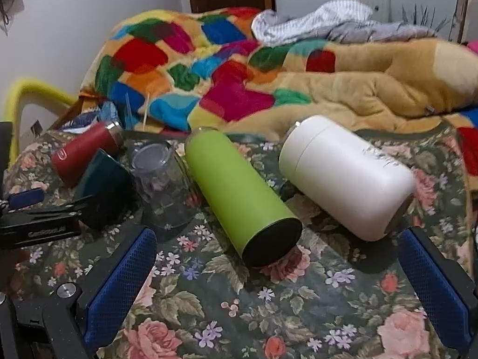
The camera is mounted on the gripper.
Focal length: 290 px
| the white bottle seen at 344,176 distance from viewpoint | 25.7 cm |
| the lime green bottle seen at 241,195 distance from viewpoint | 26.6 cm |
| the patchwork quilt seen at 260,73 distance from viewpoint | 77.1 cm |
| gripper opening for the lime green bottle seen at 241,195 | 6.1 cm |
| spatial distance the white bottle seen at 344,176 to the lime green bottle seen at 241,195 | 9.6 cm |
